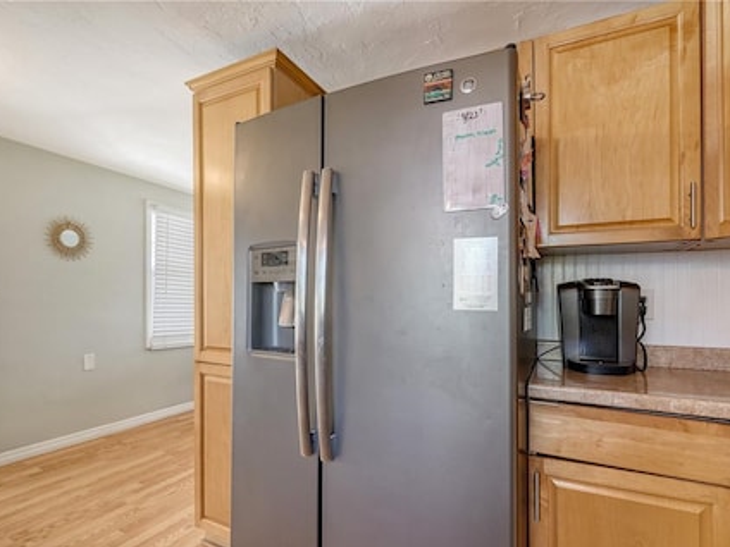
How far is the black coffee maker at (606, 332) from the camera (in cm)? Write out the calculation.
Edges: (600, 277), (600, 374)
Real span ≈ 32.9 cm
Span in the image = 374 - 277 = 97 px
Focal length ≈ 390 px
Depth = focal length * real span / span in the image = 390 * 32.9 / 97 = 132.3 cm
